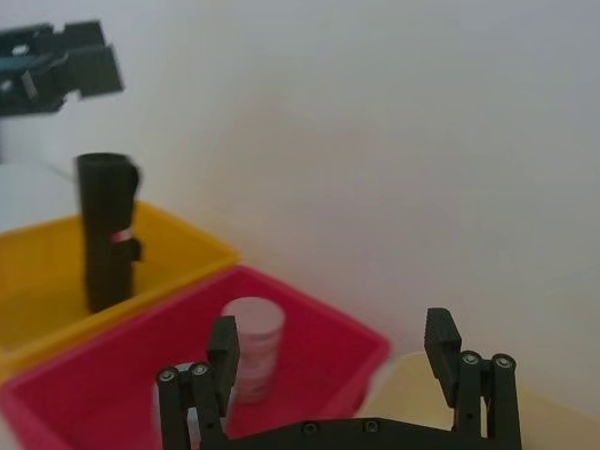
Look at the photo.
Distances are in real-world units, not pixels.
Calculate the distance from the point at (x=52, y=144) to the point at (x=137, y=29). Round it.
About 31cm.

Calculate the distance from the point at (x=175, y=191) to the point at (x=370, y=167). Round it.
About 29cm.

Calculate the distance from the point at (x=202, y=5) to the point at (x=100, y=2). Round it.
About 17cm.

